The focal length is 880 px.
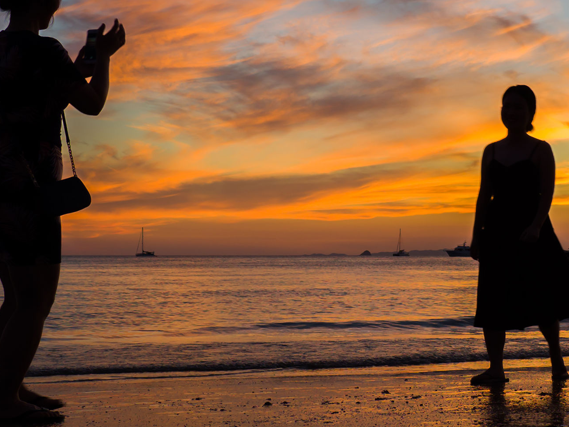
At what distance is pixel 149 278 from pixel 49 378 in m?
62.7

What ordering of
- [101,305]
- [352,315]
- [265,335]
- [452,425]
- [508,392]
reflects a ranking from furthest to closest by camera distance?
[101,305]
[352,315]
[265,335]
[508,392]
[452,425]

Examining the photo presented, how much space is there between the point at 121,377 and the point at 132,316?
16052 millimetres

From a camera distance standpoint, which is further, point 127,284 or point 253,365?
point 127,284

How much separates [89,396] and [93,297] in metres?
31.0

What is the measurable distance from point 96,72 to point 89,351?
26.3 feet

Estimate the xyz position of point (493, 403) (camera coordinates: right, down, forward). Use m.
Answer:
(1.29, 1.16, 5.31)

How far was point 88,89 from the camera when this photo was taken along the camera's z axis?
4.55m

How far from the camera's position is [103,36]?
4633 millimetres

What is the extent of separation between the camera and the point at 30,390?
5576 millimetres

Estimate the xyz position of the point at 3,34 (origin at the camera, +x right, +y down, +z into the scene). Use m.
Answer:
(-1.43, -0.93, 4.72)

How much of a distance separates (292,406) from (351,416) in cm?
59

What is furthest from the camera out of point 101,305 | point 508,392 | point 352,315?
point 101,305

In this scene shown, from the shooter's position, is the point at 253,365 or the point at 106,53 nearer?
the point at 106,53

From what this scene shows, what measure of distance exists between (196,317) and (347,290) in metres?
21.3

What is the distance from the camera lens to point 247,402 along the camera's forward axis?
5.73 meters

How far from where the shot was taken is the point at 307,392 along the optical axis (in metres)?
6.27

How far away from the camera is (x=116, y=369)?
8792 millimetres

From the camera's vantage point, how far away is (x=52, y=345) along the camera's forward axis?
13.4m

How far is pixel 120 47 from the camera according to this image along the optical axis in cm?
468

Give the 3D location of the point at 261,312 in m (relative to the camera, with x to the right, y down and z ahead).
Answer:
(-0.61, 3.00, 27.46)

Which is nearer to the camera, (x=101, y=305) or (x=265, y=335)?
(x=265, y=335)

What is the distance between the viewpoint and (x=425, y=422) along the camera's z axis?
15.3ft
